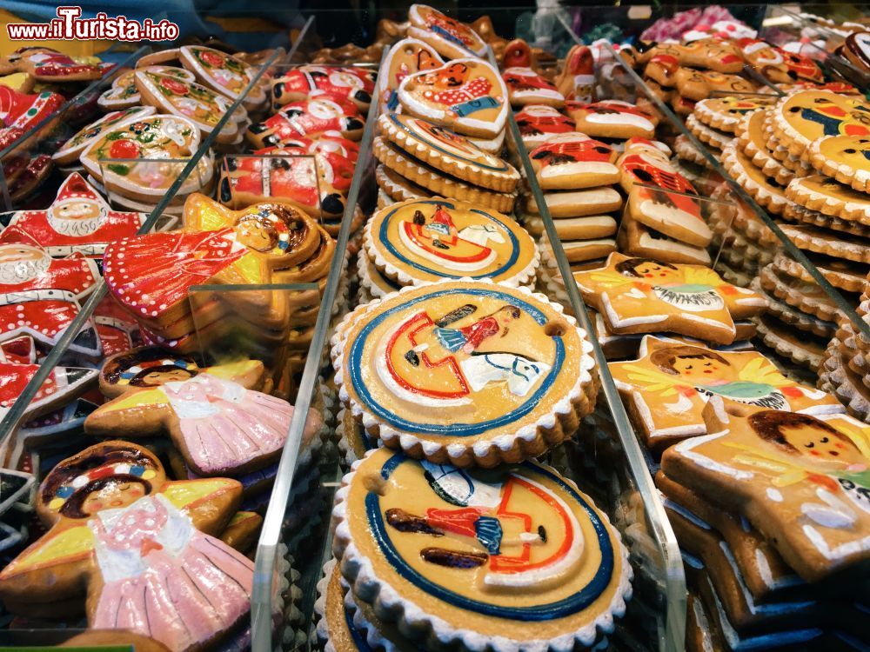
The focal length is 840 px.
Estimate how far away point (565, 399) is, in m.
0.297
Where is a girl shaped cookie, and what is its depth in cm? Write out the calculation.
Location: (196, 410)
Edge pixels: (100, 384), (316, 431)
Apparent size = √((316 - 100)² + (431 - 384)²) = 221 px
Physical size ≈ 8.1 cm
Distance from the camera = focal length × physical size / apparent size = 840 × 8.1 / 221 = 30.8 cm
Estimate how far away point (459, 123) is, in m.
0.478
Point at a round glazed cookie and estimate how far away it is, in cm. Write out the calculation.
Location: (465, 371)
Edge pixels: (335, 361), (591, 382)
Apparent size = √((591 - 335)² + (382 - 361)²) = 257 px
Physical size ≈ 9.4 cm
Distance from the camera = focal length × physical size / apparent size = 840 × 9.4 / 257 = 30.7 cm
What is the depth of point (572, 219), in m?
0.455
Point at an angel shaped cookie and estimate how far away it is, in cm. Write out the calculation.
Location: (701, 379)
Edge pixels: (618, 386), (835, 398)
Apparent size = √((835 - 618)² + (398 - 386)²) = 217 px
Physical size ≈ 8.7 cm
Distance from the camera = focal length × physical size / apparent size = 840 × 8.7 / 217 = 33.7 cm
